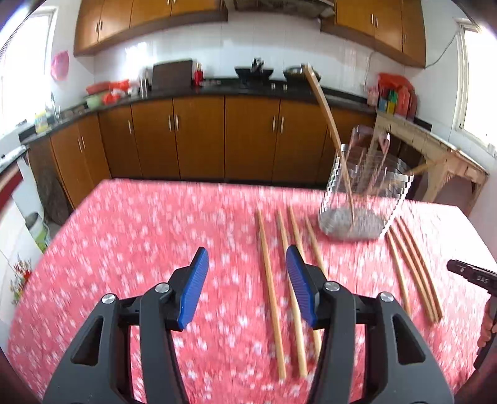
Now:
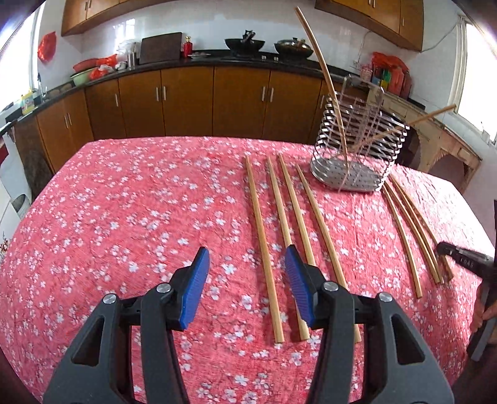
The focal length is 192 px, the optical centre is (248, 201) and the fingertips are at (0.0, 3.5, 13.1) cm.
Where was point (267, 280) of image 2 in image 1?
[274, 329]
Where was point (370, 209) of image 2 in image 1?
[372, 256]
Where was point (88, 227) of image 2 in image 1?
[113, 275]
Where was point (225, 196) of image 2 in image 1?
[239, 253]
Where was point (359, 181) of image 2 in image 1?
[364, 228]
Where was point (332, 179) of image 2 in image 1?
[338, 229]
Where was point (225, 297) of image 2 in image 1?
[240, 345]
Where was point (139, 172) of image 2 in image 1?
[158, 224]
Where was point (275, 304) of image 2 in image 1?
[280, 348]
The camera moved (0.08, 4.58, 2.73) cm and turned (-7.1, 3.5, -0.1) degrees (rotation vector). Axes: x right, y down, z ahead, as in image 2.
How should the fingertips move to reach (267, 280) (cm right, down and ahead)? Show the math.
In image 1: (274, 329)
Lens distortion: too large to triangulate
Depth by eye ~ 16.0 cm
Right of the camera ~ 1.7 cm
Down from the camera ~ 7.0 cm
Offset = (right, down, depth) - fingertips = (1.7, 7.0, 16.0) - (0.0, 3.5, 13.1) = (1.7, 3.5, 2.9) cm
Between the fingers? no
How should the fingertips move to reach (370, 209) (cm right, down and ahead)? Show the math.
In image 1: (372, 256)
Lens distortion: too large to triangulate
Depth by eye ~ 24.9 cm
Right of the camera ~ 18.6 cm
Down from the camera ~ 1.1 cm
Offset = (right, down, depth) - fingertips = (18.6, 1.1, 24.9) - (0.0, 3.5, 13.1) = (18.6, -2.4, 11.8) cm
Between the fingers? no
